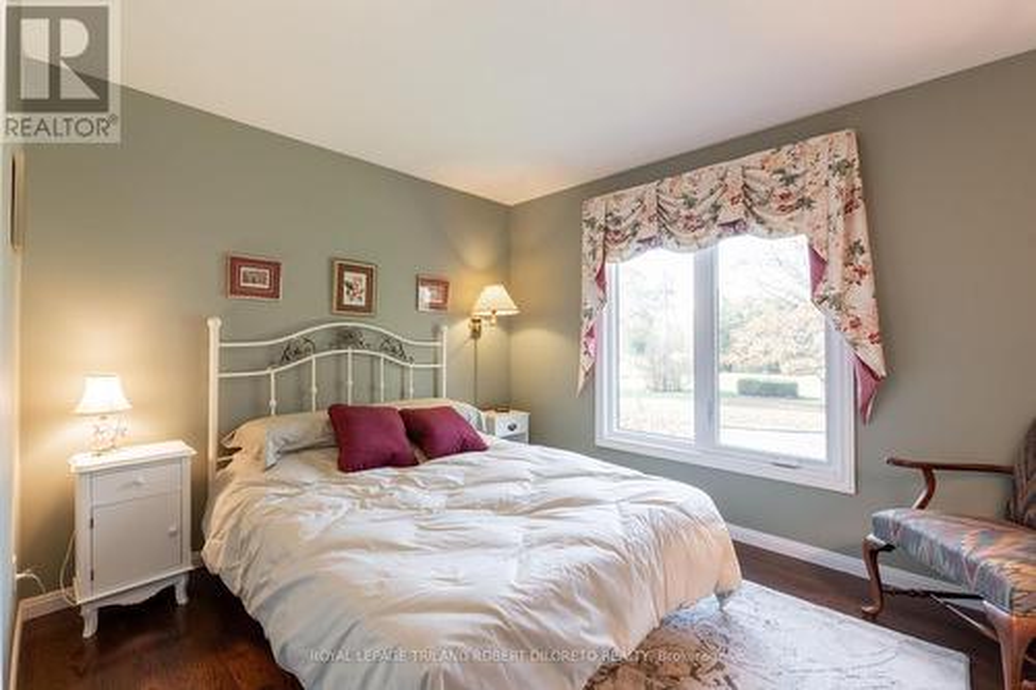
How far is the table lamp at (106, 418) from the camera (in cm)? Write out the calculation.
Endpoints: (102, 374), (102, 452)
Physical span ≈ 34.4 cm
Span in the image = 452 − 374 = 78 px
Focal length ≈ 470 px
Depth = focal length × physical span / span in the image = 470 × 34.4 / 78 = 207.3 cm
